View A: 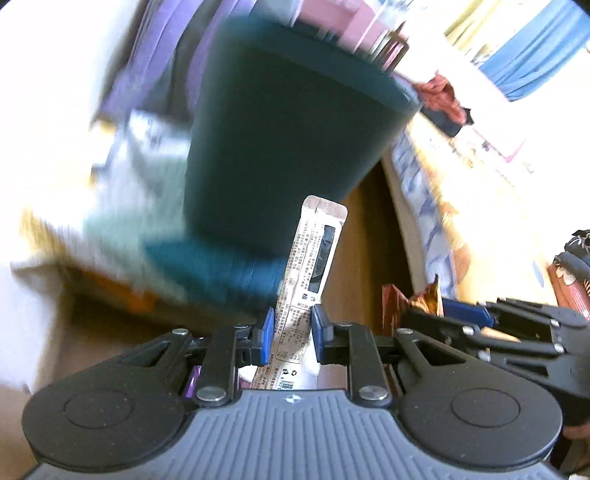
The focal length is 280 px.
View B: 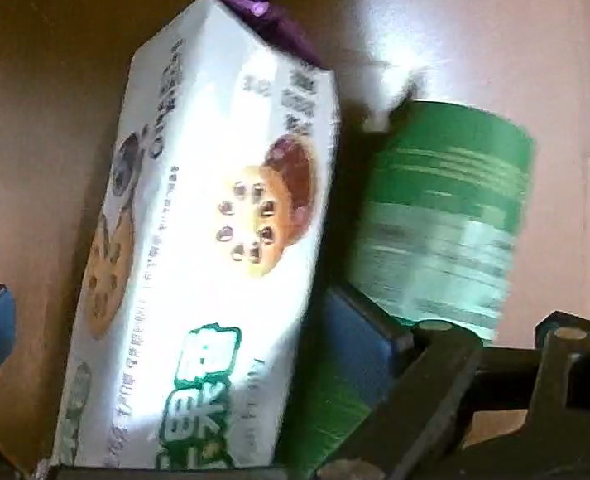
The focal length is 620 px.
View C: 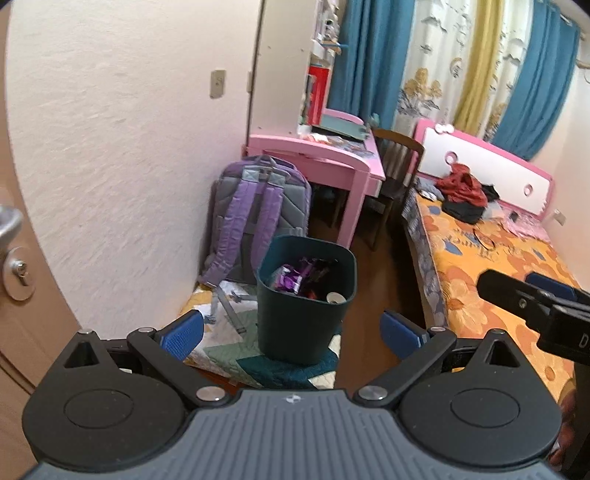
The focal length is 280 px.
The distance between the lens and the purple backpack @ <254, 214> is 84 centimeters.
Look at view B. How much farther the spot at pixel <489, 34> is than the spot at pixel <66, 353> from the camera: 3 centimeters.
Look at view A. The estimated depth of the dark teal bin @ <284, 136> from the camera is 22 centimeters.
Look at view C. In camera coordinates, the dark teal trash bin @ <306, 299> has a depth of 54 centimeters.
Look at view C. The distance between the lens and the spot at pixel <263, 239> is 84 centimeters.
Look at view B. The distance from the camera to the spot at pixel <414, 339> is 11 centimeters.
